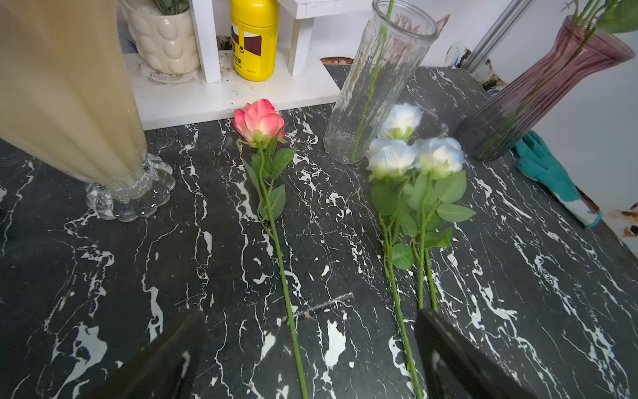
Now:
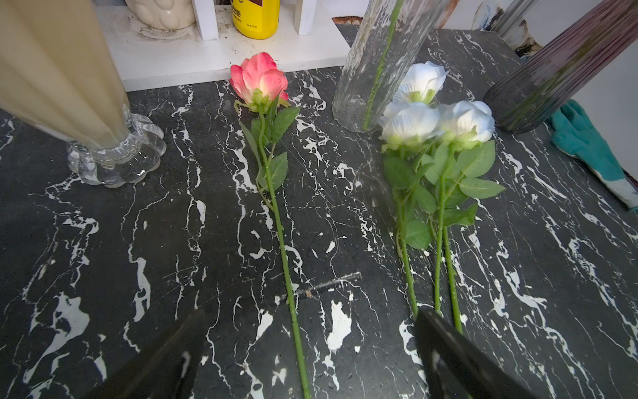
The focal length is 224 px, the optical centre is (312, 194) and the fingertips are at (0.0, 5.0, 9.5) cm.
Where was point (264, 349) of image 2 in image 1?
[267, 368]
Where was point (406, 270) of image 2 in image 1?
[393, 290]
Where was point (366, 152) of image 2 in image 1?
[355, 182]
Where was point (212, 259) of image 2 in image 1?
[218, 286]
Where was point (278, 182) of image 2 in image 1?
[277, 211]
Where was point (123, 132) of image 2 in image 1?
[140, 172]
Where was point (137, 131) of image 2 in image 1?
[150, 169]
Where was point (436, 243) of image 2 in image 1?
[419, 264]
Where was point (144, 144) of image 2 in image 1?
[155, 181]
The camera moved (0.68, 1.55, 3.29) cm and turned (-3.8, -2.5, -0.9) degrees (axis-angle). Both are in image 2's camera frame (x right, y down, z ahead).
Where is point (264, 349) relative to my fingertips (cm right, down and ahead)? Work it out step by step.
Match in image 1: (267, 368)
Lens distortion: small, but non-square pixels can throw off triangulation
Depth ≈ 20.4 cm
Right of the camera ≈ -4.4 cm
Down from the camera ≈ 13.3 cm
From the fingertips = (right, down, depth) − fingertips = (-4.4, 13.3, 20.4) − (0.0, 5.0, 9.5) = (-4.4, 8.3, 10.9) cm
If I closed now, would that point be between the fingertips? no
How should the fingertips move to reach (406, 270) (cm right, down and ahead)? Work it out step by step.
Match in image 1: (393, 290)
Lens distortion: small
Corrected for the turn = (393, 290) rotated by (3.8, 2.5, 0.9) degrees = (401, 276)
Parallax in y = 276 − 270 = 6 px, too small to triangulate
Depth ≈ 25.5 cm
Right of the camera ≈ 10.7 cm
Down from the camera ≈ 8.1 cm
From the fingertips = (right, down, depth) − fingertips = (10.7, 8.1, 25.5) − (0.0, 5.0, 9.5) = (10.7, 3.1, 16.0) cm
If I closed now, would that point be between the fingertips? no
